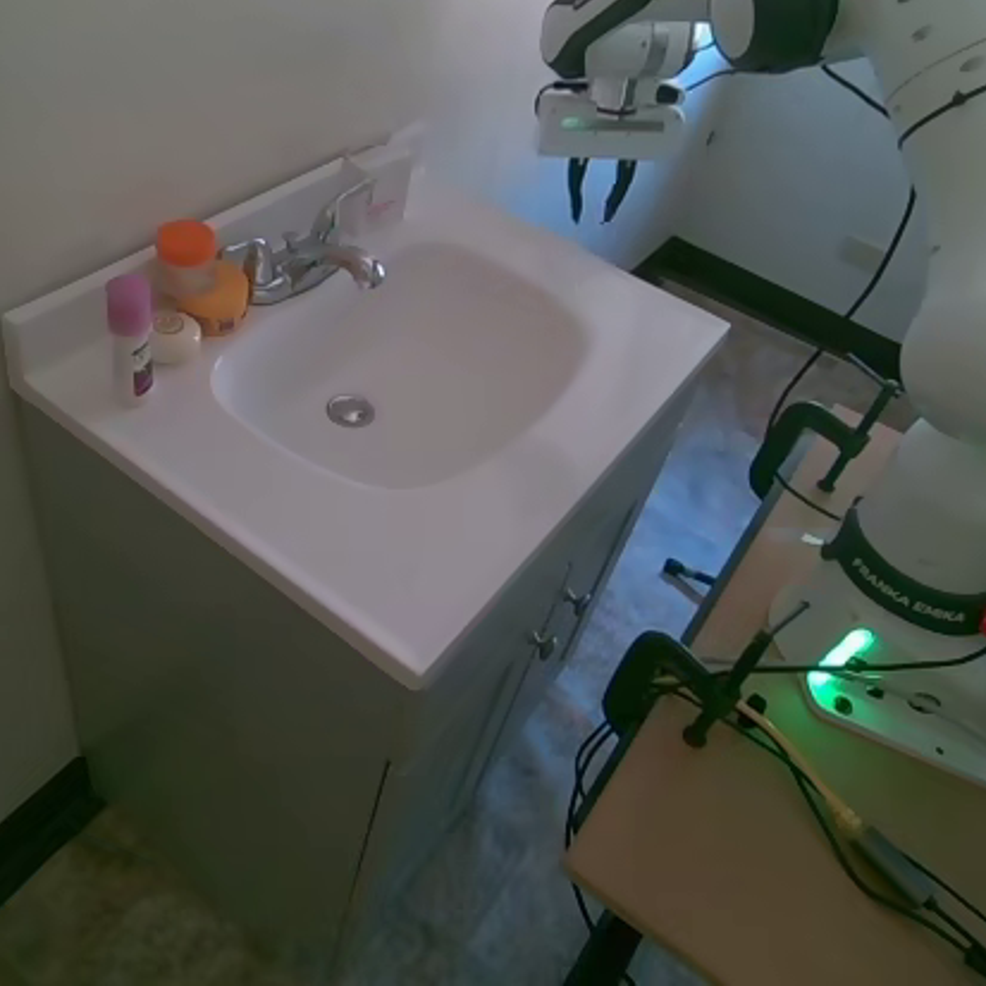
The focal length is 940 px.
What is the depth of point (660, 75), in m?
1.102
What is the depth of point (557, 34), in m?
1.063
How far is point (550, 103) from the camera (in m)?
1.219
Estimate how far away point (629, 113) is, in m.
1.220
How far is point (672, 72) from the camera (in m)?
1.099
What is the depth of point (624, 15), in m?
0.952
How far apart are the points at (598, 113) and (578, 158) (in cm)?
6.7
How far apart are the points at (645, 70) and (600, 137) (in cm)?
16.1
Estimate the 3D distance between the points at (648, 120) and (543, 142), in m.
0.139
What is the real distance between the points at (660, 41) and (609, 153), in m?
0.210
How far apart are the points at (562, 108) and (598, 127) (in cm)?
5.7
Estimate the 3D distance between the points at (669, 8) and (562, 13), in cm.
16.8
